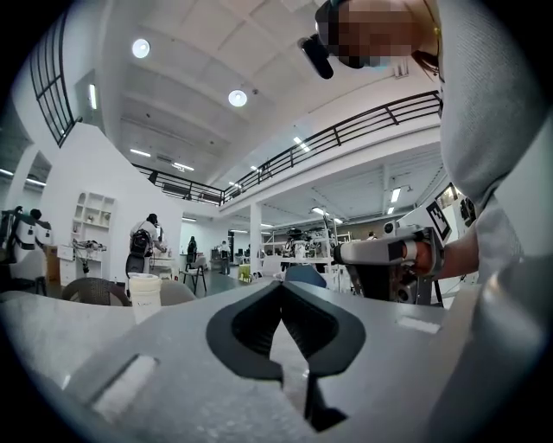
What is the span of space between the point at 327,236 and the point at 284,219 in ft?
11.710

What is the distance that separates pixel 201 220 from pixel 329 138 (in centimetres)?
562.8

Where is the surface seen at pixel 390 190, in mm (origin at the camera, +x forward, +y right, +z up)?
(3240, 3381, 826)

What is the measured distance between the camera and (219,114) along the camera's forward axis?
4.124 metres

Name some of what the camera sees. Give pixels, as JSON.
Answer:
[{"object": "container", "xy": [143, 294]}]

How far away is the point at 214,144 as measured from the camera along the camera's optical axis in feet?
18.070

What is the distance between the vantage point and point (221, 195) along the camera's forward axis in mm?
5492

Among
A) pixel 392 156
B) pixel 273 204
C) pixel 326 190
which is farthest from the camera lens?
pixel 273 204

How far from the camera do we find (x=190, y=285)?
105.06 inches

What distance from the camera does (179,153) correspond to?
217.31 inches

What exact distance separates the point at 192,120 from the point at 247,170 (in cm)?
398.3

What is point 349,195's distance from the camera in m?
3.860

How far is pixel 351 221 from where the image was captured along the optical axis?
5825 millimetres

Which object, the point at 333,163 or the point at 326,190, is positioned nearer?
the point at 333,163

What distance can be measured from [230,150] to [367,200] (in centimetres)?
625.7

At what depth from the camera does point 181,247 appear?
14.695ft

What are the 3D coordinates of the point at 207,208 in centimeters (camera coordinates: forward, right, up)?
(476.9, -278.9, 38.7)

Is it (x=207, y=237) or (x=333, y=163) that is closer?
(x=333, y=163)
